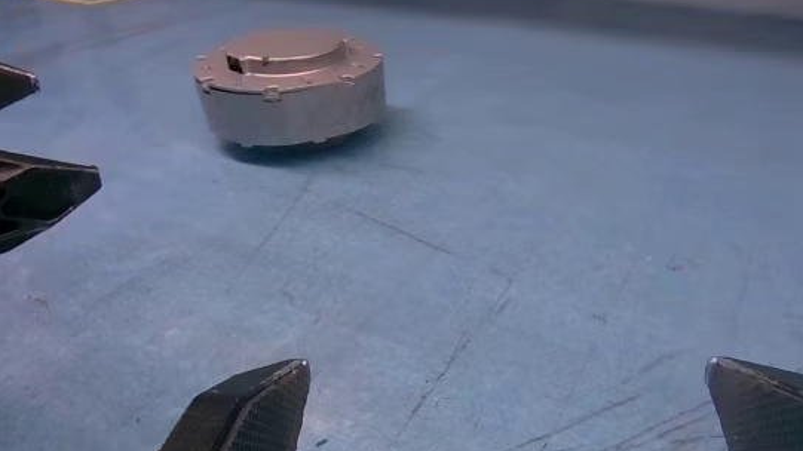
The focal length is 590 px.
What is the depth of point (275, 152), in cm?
30.4
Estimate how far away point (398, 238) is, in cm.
23.9
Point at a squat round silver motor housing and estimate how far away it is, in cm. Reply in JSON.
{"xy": [287, 86], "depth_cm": 27.0}
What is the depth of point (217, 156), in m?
0.301
